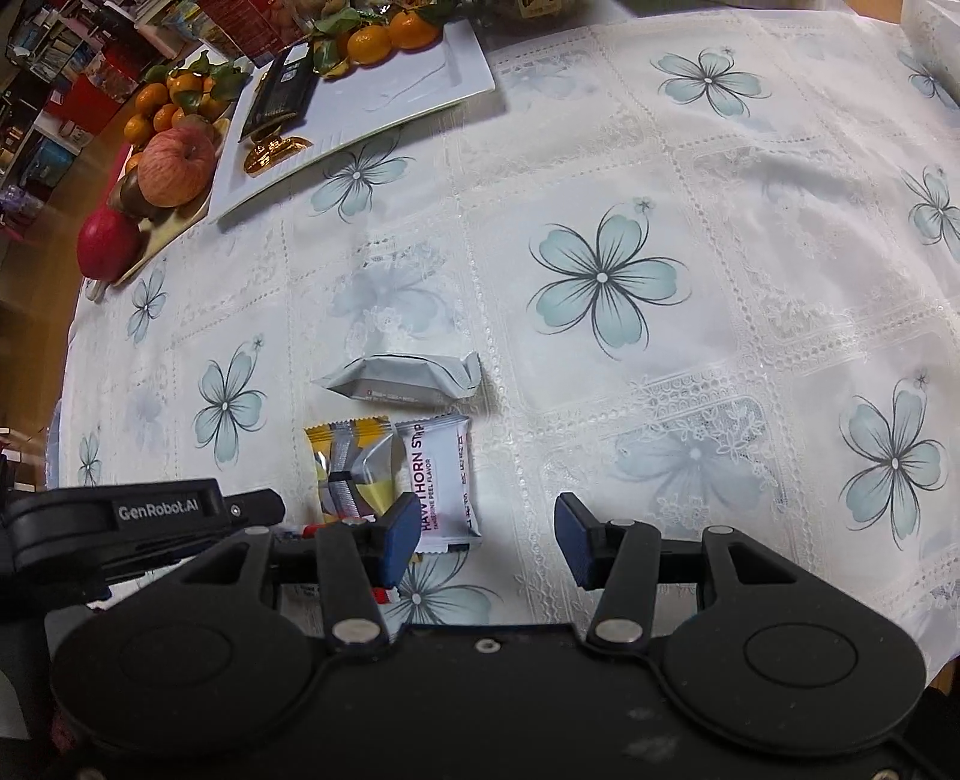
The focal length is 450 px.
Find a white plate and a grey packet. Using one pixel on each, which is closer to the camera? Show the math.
White plate: at (348, 109), depth ≈ 30.0 cm
Grey packet: at (431, 380), depth ≈ 20.2 cm
Compare the depths: 20.2 < 30.0
Closer to the camera: grey packet
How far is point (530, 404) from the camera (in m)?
0.21
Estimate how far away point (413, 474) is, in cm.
20.4
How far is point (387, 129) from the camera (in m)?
0.29
